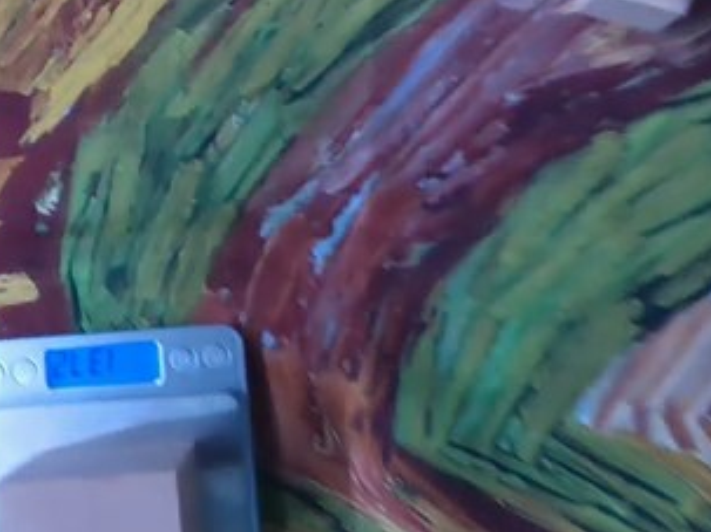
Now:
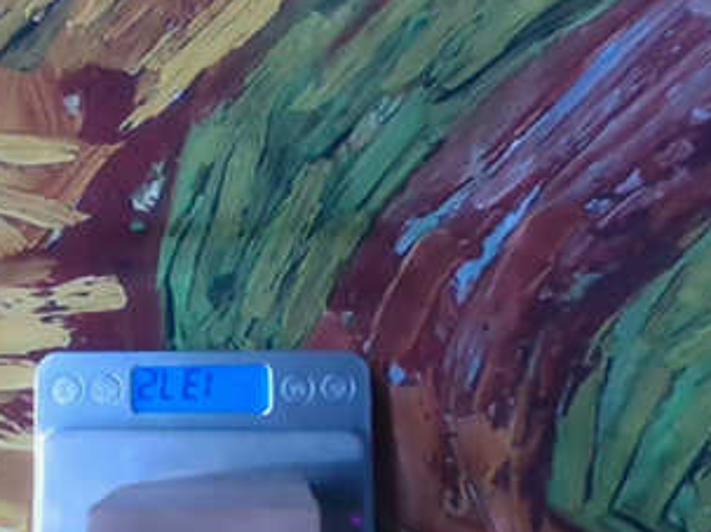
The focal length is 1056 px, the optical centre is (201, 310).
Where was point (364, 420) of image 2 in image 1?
[241, 382]
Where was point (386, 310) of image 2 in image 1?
[256, 286]
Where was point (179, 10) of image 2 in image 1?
[61, 35]
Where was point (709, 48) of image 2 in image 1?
[518, 38]
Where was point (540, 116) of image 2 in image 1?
[376, 108]
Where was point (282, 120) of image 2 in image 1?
[158, 127]
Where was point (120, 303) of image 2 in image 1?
[33, 296]
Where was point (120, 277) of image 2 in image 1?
[30, 274]
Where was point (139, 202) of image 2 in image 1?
[42, 207]
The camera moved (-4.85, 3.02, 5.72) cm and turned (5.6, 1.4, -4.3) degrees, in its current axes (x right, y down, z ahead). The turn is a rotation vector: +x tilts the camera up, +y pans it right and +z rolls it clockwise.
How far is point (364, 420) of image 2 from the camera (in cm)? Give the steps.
Match in image 1: (241, 382)
Lens distortion: small
Corrected for the turn = (241, 382) rotated by (-5.6, -1.4, 4.3) degrees = (206, 488)
Parallax in x = 206 - 364 = -158 px
Pixels from centre = 206 - 201 = 5 px
Depth = (focal length × move right - pixels from centre × move ahead) / parallax = (1056 × (-4.85) - 5 × 5.72) / (-158) = (-5121.6 - 28.6) / (-158) = -5150.2 / (-158) = 32.6 cm
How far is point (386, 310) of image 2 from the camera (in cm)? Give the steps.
Match in image 1: (256, 286)
Lens distortion: small
Corrected for the turn = (256, 286) rotated by (-5.6, -1.4, 4.3) degrees = (228, 392)
Parallax in x = 228 - 386 = -158 px
Pixels from centre = 228 - 201 = 27 px
Depth = (focal length × move right - pixels from centre × move ahead) / parallax = (1056 × (-4.85) - 27 × 5.72) / (-158) = (-5121.6 - 154.44) / (-158) = -5276.04 / (-158) = 33.4 cm
